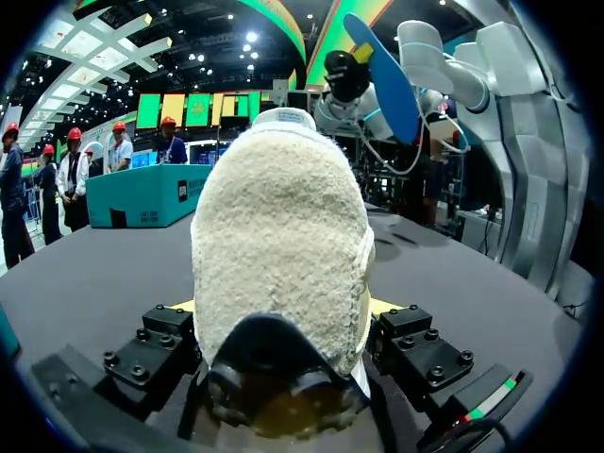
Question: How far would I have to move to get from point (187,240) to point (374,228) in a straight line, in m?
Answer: 0.366 m or so.

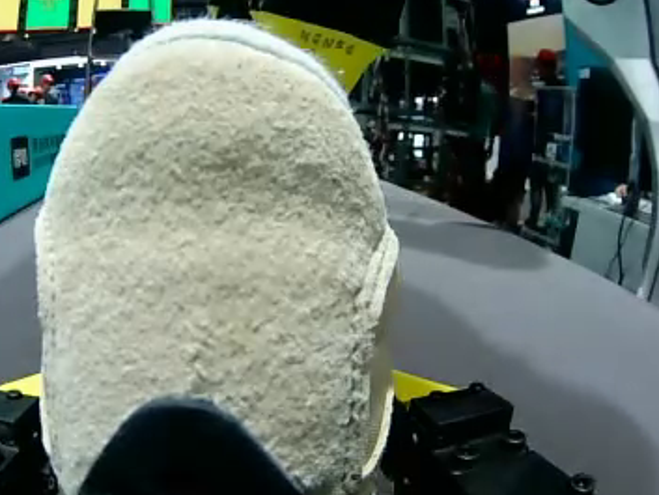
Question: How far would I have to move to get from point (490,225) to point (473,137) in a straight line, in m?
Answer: 2.580 m or so.

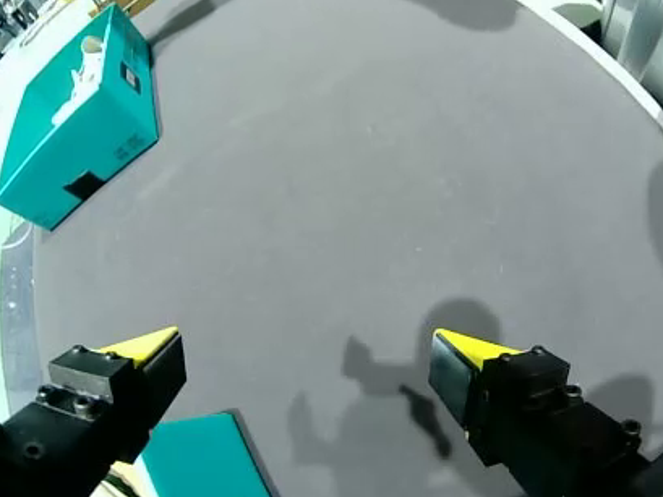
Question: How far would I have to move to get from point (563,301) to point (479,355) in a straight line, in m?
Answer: 0.242 m or so.

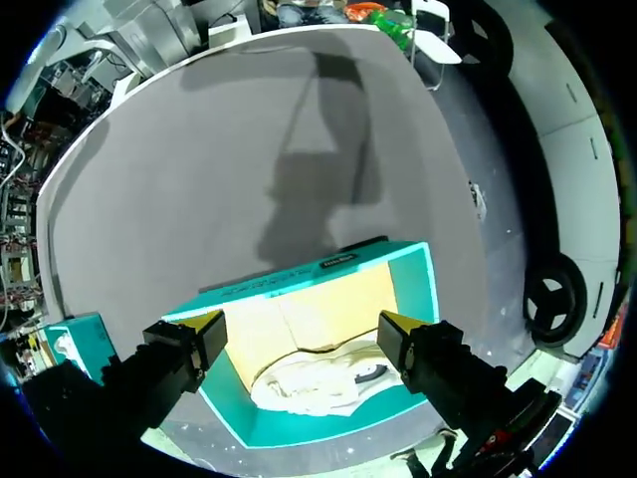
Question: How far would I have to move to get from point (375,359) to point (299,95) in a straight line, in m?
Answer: 0.528 m or so.

